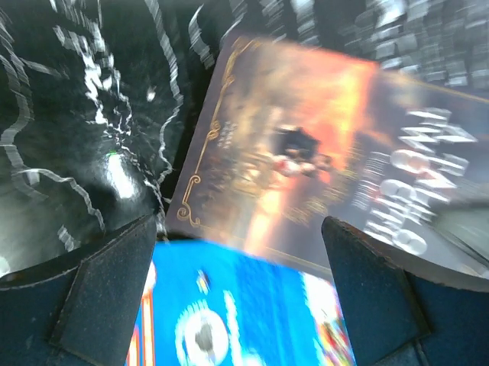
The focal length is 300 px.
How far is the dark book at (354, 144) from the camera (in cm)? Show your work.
Real size ≈ 14.4 cm
Edges: (317, 274), (377, 68)
Apparent size = sqrt((377 - 317)^2 + (274 - 68)^2) = 215 px
Depth = focal length * real size / apparent size = 300 * 14.4 / 215 = 20.1 cm
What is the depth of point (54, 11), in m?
0.174
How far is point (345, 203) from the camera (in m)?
0.196
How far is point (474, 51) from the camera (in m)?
0.424
